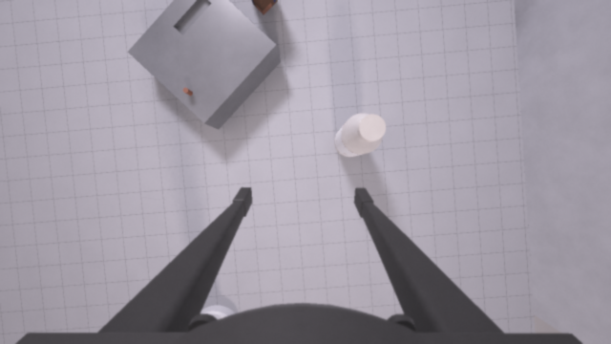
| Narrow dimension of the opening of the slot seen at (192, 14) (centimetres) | 2.0 |
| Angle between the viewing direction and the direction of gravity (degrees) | 1 |
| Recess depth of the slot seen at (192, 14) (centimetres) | 0.8 |
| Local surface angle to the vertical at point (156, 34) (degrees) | 90 |
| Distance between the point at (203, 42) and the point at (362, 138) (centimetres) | 28.5 |
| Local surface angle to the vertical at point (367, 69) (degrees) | 90 |
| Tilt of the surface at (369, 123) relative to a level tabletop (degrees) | 0 |
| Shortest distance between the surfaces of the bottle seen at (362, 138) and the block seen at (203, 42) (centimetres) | 15.8 |
